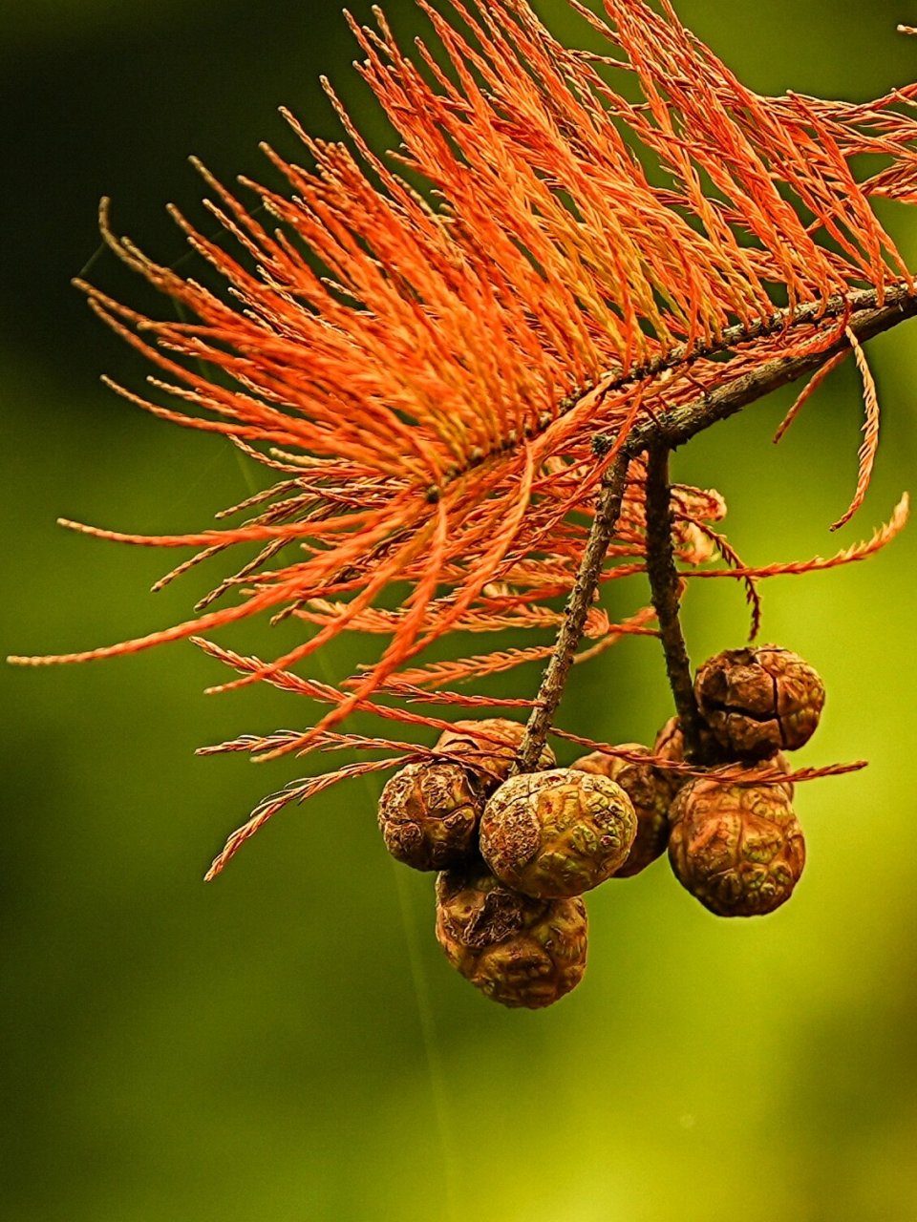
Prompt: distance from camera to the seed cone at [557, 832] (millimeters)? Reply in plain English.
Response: The seed cone at [557, 832] lies at roughly 302 mm from the camera.

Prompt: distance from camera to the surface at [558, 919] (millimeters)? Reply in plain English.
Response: The surface at [558, 919] lies at roughly 325 mm from the camera.

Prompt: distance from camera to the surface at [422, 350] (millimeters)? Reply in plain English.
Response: The surface at [422, 350] lies at roughly 277 mm from the camera.

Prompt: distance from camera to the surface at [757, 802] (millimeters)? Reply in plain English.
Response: The surface at [757, 802] lies at roughly 347 mm from the camera.

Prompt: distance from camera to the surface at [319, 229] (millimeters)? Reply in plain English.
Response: The surface at [319, 229] lies at roughly 277 mm from the camera.

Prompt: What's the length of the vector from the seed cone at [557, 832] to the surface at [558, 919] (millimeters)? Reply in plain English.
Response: The seed cone at [557, 832] and the surface at [558, 919] are 29 mm apart.

